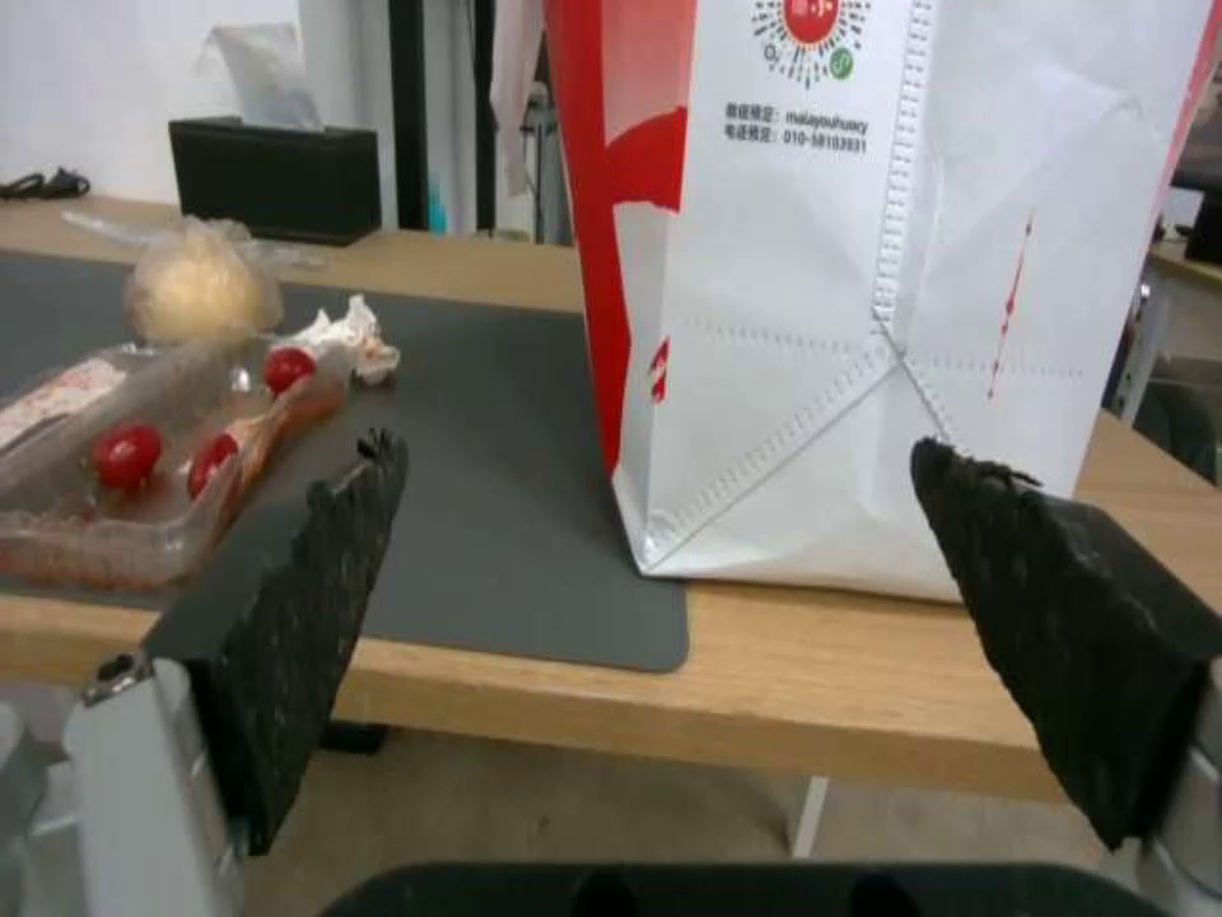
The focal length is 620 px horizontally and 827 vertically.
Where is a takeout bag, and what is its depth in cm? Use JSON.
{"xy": [878, 280], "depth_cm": 26.1}
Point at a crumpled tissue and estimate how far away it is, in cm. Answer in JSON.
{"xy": [343, 336], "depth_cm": 43.5}
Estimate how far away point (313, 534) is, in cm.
9.9
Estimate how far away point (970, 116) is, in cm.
24.1
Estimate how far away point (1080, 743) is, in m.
0.086
